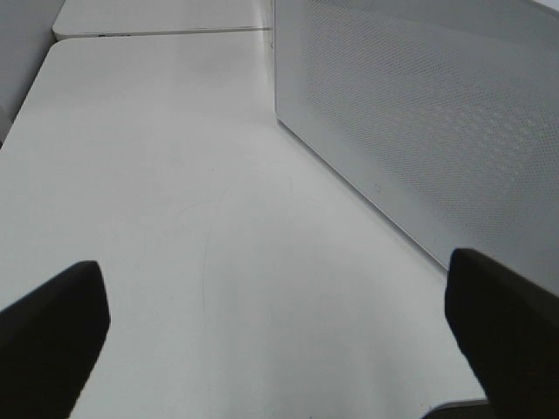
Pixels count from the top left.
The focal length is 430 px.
Estimate how far from the lens point (245, 17) is. (in mm)

roughly 714 millimetres

point (370, 140) vs point (222, 191), which is further away

point (222, 191)

Determine whether point (491, 75) is positioned at a distance of less than 470 millimetres from the camera. Answer yes or no.

yes

What's the range from the camera to point (196, 323) in mm?

roughly 373 millimetres

I need the actual distance from point (222, 191) to point (310, 190), not the on-screen one. (in mm)

roughly 96 millimetres

From the viewpoint of this shot, is point (293, 264) under 300 millimetres away? Answer yes or no.

no

